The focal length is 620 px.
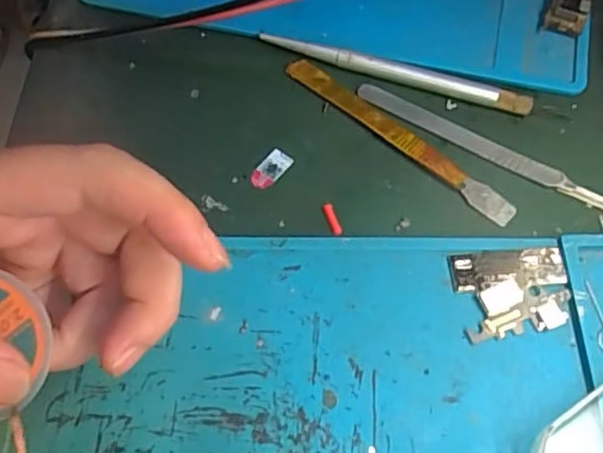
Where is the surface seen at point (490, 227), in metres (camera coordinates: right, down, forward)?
(0.077, 0.001, 0.251)

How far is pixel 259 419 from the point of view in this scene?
0.215 meters

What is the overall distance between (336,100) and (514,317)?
0.400ft

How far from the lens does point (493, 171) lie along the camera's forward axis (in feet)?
0.867

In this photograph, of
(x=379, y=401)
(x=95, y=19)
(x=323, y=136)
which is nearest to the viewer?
(x=379, y=401)

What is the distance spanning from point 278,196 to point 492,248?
90mm

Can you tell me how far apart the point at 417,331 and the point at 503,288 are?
3.7 centimetres

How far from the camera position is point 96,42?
28.9 cm

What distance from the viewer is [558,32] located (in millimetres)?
296

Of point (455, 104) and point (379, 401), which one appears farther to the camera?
point (455, 104)

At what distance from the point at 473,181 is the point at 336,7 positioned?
0.367ft

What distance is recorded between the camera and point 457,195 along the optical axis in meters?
0.259

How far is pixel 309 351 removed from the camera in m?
0.227

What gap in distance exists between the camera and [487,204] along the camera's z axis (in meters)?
0.256

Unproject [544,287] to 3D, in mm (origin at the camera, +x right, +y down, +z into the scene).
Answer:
(93, 24, 236)

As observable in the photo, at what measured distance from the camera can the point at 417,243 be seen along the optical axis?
0.245 m

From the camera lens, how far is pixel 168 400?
0.218 metres

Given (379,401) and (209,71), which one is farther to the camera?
(209,71)

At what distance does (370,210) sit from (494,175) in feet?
0.185

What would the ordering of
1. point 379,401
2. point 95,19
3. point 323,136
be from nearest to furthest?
1. point 379,401
2. point 323,136
3. point 95,19

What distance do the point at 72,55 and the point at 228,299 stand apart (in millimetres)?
147

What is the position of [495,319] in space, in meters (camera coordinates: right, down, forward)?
(0.072, 0.035, 0.229)
